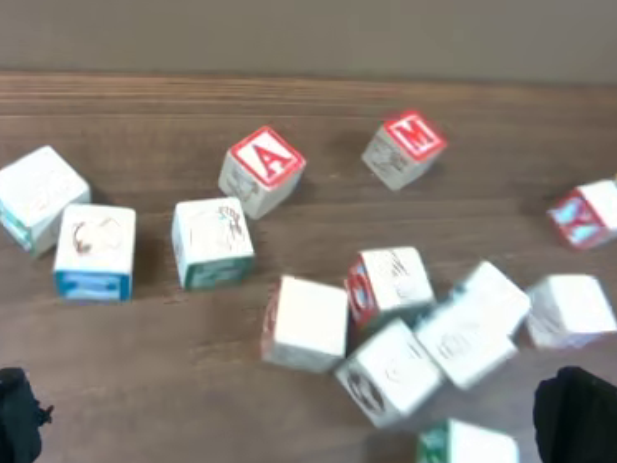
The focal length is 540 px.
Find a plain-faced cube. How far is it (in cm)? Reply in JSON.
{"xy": [212, 237], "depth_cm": 24.0}
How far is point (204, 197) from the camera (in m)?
0.286
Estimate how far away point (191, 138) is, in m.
0.305
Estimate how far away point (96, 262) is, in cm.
22.0
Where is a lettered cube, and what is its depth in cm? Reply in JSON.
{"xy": [263, 166], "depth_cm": 26.9}
